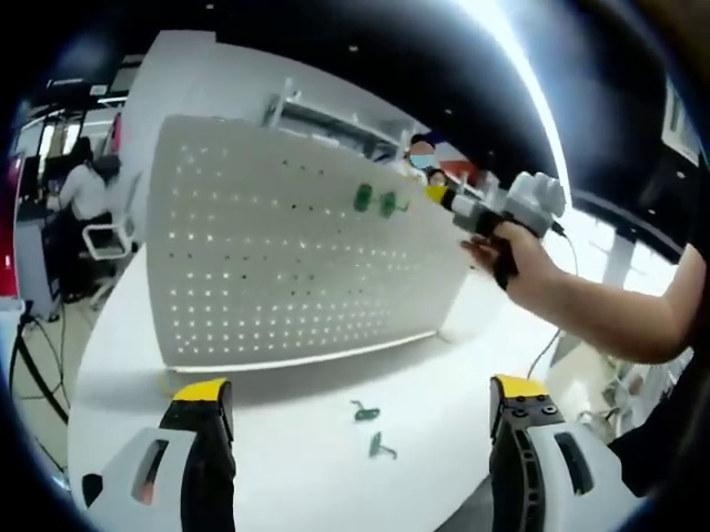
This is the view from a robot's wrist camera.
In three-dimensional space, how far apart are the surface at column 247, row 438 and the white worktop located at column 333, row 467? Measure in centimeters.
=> 12.2 cm
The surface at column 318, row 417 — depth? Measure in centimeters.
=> 31.2 cm
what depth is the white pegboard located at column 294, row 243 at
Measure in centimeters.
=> 31.6 cm
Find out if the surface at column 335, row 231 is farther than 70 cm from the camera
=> no
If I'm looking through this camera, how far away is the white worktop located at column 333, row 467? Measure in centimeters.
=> 23.3 cm
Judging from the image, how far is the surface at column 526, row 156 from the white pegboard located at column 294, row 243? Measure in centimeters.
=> 464.5 cm
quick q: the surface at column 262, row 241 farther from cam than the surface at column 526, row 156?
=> no
